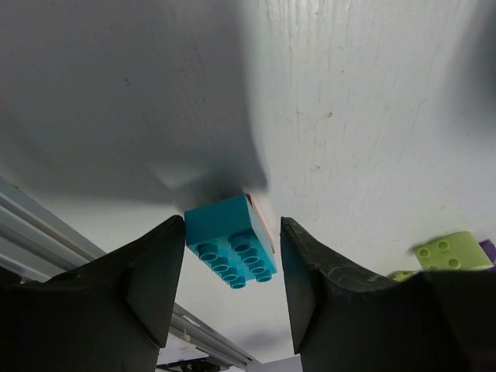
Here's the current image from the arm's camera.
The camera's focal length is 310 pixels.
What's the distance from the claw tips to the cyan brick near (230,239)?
About 14 mm from the cyan brick near (230,239).

